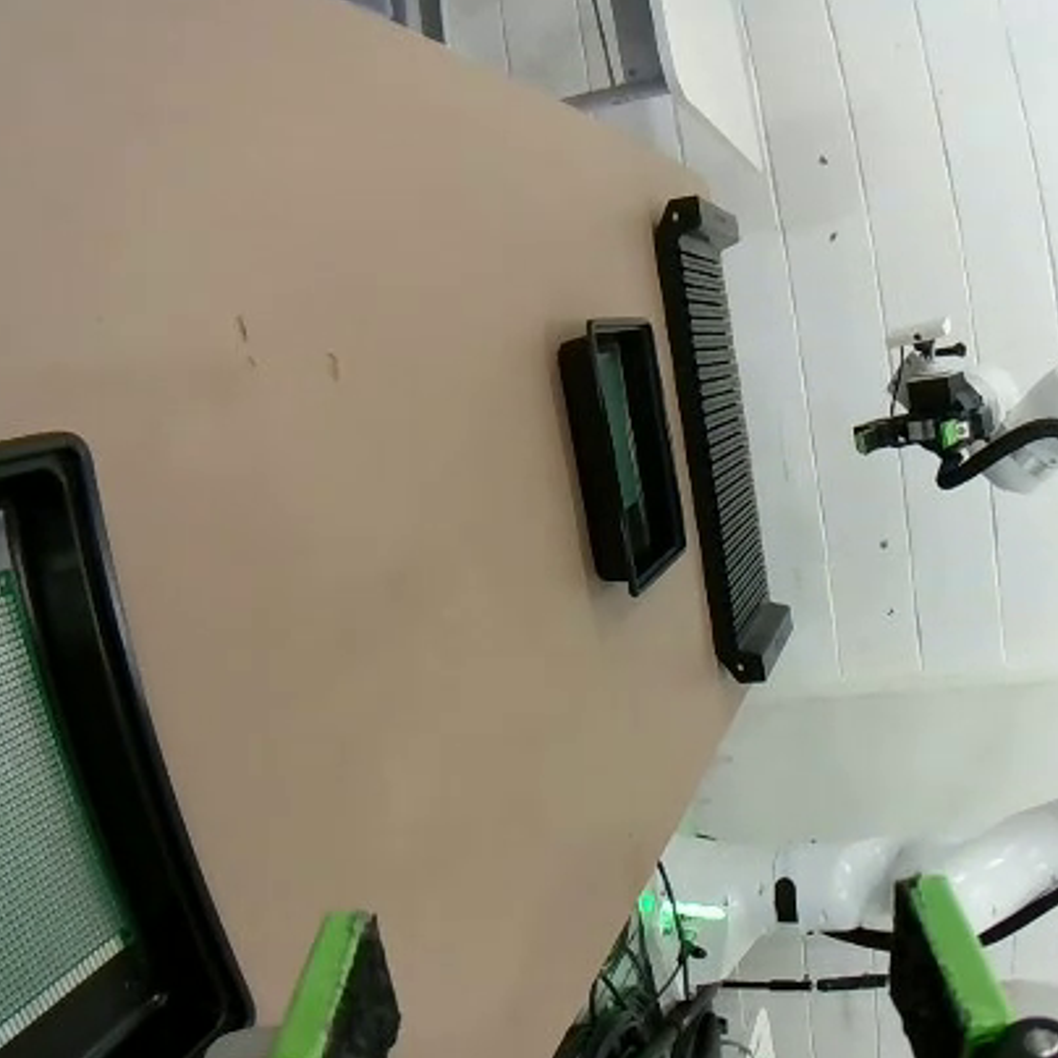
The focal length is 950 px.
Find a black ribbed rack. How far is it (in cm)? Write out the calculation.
Location: (750, 627)
Endpoints: (690, 196), (757, 682)
Apparent size = √((757 - 690)² + (682 - 196)²) = 491 px
Actual size ≈ 47.5 cm
Depth = focal length · actual size / apparent size = 950 · 47.5 / 491 = 91.9 cm
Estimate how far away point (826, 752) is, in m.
2.175
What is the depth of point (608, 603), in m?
0.670
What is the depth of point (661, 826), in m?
0.744
